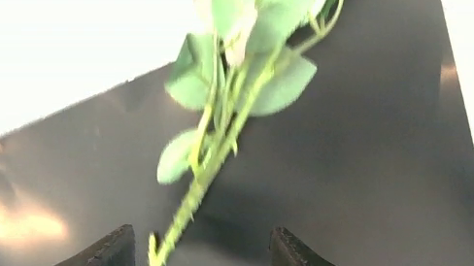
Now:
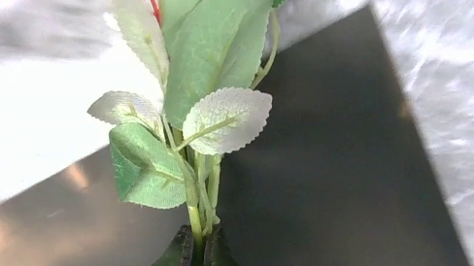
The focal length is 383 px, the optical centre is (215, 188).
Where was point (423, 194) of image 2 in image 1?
[449, 144]
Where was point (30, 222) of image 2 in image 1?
[67, 146]
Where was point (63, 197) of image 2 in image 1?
[101, 123]
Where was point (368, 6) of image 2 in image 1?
out of view
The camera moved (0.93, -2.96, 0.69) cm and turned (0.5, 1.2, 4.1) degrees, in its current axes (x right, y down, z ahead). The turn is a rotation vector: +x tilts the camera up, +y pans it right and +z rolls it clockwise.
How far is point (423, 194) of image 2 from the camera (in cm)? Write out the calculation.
In image 1: (449, 144)
Lens distortion: small
Without the rotation = (449, 144) rotated by (-0.5, -1.2, -4.1) degrees = (434, 132)
Parallax in y = 132 - 194 = -62 px
Pixels from centre = 132 - 188 = -56 px
Depth = (focal length * move down - pixels from centre * move ahead) / parallax = (383 * (-2.96) - (-56) * 0.69) / (-62) = (-1133.68 - (-38.64)) / (-62) = -1095.04 / (-62) = 17.7 cm
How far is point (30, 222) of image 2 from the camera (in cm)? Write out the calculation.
In image 1: (67, 146)
Lens distortion: small
Without the rotation = (67, 146) rotated by (-0.5, -1.2, -4.1) degrees = (55, 160)
Parallax in y = 160 - 222 = -62 px
Pixels from centre = 160 - 188 = -28 px
Depth = (focal length * move down - pixels from centre * move ahead) / parallax = (383 * (-2.96) - (-28) * 0.69) / (-62) = (-1133.68 - (-19.32)) / (-62) = -1114.36 / (-62) = 18.0 cm
